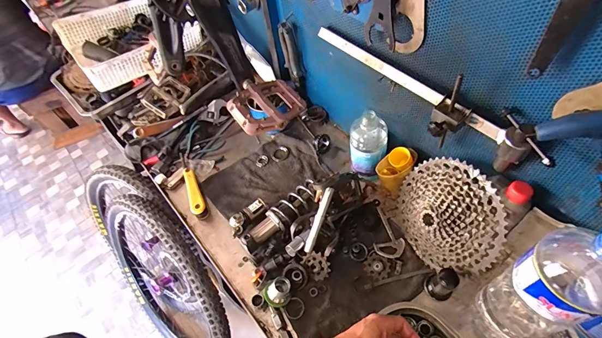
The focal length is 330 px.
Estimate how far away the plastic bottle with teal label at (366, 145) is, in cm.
67.4
